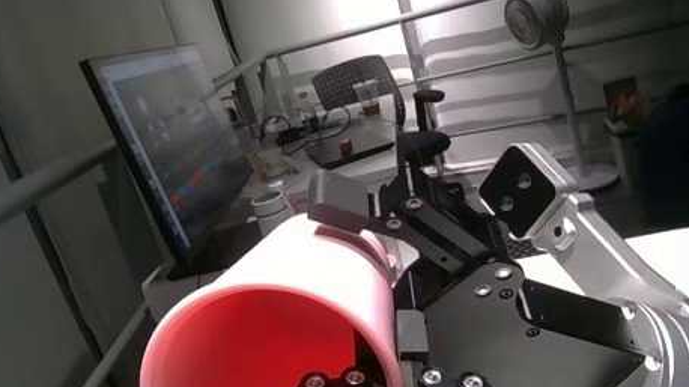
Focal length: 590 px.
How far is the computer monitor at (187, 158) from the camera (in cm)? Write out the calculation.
Actual size ~ 35.7 cm
Endpoints: (136, 52), (217, 220)
Apparent size = sqrt((217 - 136)**2 + (220 - 52)**2) = 187 px
Depth = focal length * actual size / apparent size = 590 * 35.7 / 187 = 112.6 cm
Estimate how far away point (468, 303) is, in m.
0.24
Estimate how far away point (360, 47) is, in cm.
320.2
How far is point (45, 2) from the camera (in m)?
1.52
